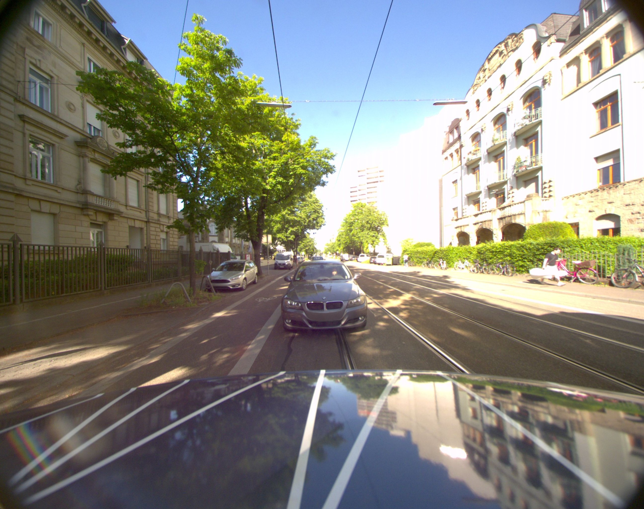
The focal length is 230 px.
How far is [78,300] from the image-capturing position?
800cm

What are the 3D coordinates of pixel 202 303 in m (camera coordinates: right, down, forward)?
(-4.25, 1.63, 7.96)

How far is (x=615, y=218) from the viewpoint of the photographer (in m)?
13.4

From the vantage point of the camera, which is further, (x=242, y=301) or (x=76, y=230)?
(x=76, y=230)

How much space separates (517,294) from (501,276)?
20.2 ft

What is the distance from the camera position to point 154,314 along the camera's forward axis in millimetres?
6711

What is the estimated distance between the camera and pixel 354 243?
242ft

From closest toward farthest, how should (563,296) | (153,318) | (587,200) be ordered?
(153,318), (563,296), (587,200)

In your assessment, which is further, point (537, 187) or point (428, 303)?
point (537, 187)

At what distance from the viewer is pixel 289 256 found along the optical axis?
3036 cm

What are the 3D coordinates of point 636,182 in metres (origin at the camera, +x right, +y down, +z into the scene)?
(17.06, -4.05, 12.32)

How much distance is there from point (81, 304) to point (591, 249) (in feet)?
71.0

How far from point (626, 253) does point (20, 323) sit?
20868 millimetres

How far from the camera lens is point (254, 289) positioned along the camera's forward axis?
12.4m

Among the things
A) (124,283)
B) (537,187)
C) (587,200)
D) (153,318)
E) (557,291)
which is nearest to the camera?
(153,318)

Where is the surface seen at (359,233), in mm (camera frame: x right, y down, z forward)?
(7524, -4836, 47525)

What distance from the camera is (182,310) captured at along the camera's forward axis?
23.4 ft

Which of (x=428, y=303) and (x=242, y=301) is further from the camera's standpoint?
(x=242, y=301)

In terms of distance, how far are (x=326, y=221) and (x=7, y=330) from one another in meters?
41.2

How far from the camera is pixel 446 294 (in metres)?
9.21

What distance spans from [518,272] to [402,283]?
6.96 metres

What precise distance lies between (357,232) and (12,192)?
43205 millimetres

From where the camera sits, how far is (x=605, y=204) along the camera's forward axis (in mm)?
13673
